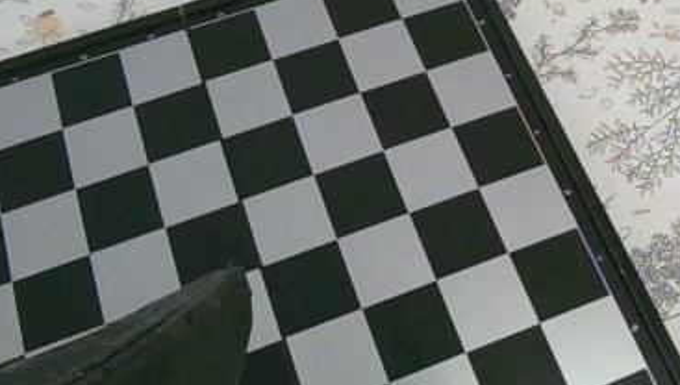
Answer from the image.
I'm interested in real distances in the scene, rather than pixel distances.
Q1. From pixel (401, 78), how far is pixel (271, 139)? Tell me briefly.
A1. Around 72 mm.

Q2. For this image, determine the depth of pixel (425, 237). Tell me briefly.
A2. Close to 369 mm.

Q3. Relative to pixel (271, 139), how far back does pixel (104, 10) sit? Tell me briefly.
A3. Something like 74 mm.

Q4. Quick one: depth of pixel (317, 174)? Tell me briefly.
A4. Depth: 390 mm.

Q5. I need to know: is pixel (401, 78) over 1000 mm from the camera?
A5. No.

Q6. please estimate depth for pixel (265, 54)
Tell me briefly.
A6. About 424 mm from the camera.

